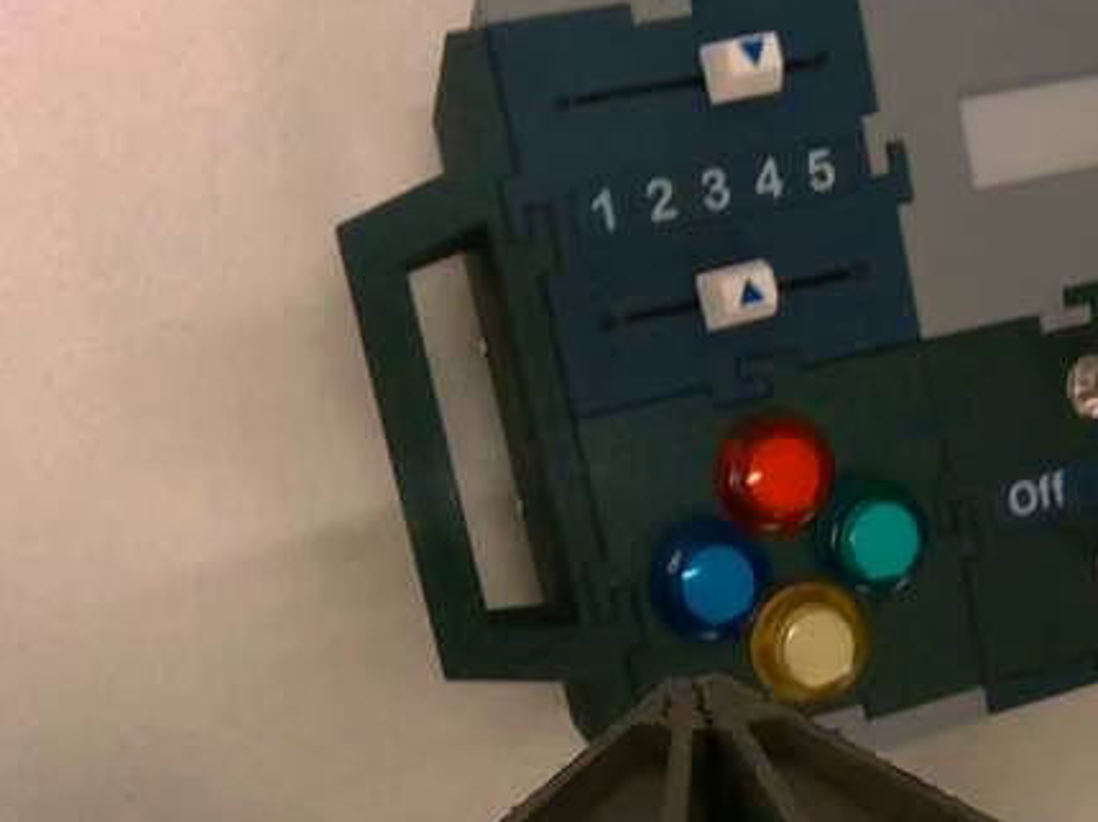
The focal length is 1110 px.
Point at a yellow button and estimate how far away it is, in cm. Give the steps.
Position in the image: (808, 647)
Edges: (749, 642), (869, 642)
Size in pixels = 869 - 749 = 120 px
True size ≈ 3.3 cm
Distance = focal length * true size / size in pixels = 1110 * 3.3 / 120 = 30.5 cm
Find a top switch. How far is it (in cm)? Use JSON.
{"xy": [1096, 384], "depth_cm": 31.2}
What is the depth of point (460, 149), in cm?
29.2
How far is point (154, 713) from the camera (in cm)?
34.9
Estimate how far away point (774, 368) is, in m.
0.295
